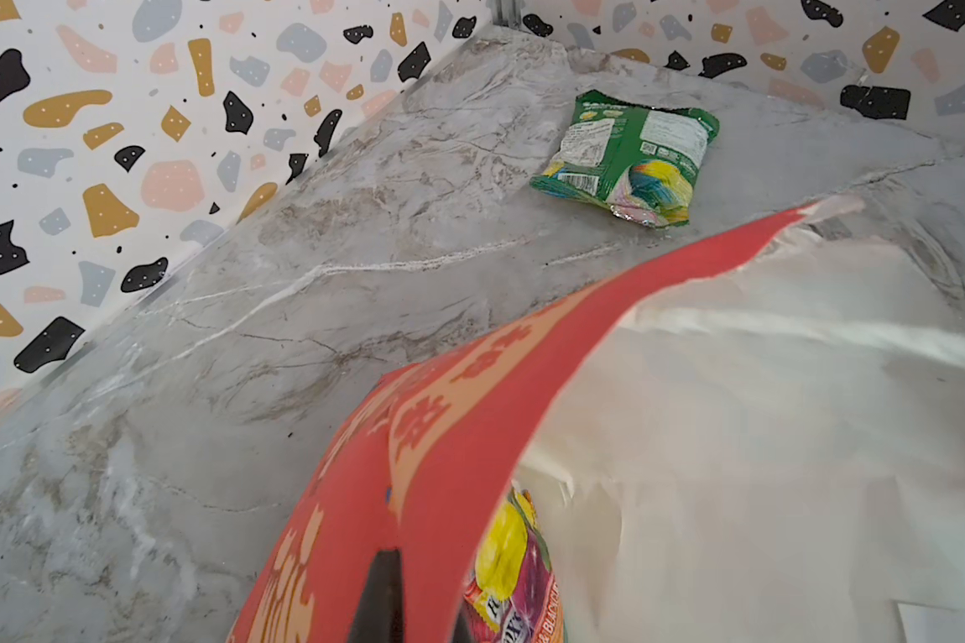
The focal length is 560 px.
How far should the jaws open to grab the green packet at pixel (x=625, y=164), in cm?
=> About 11.9 cm.
